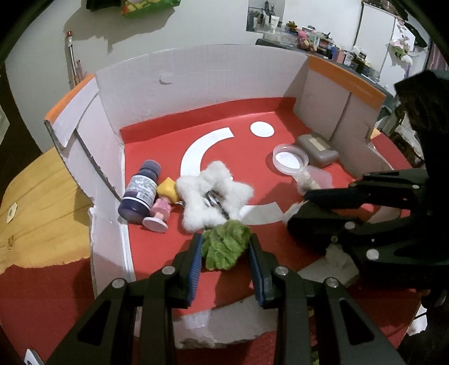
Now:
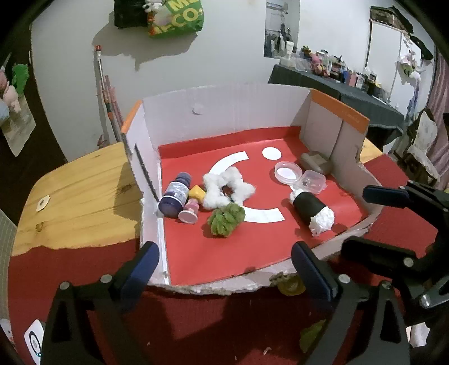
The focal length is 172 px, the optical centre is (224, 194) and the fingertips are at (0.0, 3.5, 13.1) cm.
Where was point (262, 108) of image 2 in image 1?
[248, 74]
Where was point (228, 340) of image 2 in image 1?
out of view
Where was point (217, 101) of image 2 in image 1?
[191, 65]
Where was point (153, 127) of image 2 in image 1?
[111, 105]
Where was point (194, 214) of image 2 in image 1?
[162, 222]
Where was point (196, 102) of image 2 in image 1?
[163, 69]
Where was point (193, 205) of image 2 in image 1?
[162, 208]
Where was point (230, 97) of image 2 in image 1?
[207, 60]
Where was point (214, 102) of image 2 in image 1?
[187, 67]
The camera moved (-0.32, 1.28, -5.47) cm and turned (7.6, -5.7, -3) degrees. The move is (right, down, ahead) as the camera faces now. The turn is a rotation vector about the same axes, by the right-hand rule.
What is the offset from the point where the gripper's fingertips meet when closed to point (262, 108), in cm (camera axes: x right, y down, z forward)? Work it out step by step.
Match in image 1: (248, 74)
Lens distortion: too large to triangulate
Estimated depth: about 25.0 cm
Right of the camera: about 6.2 cm
Down from the camera: about -14.0 cm
From the fingertips = (right, down, depth) - fingertips = (6.2, -14.0, 25.0) - (0.0, 3.5, 13.1) = (6.2, -17.5, 11.9) cm
Between the fingers? no
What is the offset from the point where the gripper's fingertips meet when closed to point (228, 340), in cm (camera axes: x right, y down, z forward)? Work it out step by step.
Match in image 1: out of view, so can't triangulate
Estimated depth: about 11.1 cm
Right of the camera: about 0.4 cm
Down from the camera: about 13.0 cm
From the fingertips = (right, down, depth) - fingertips = (0.4, 13.0, 11.1) - (0.0, 3.5, 13.1) = (0.4, 9.5, -2.0) cm
Between the fingers? no
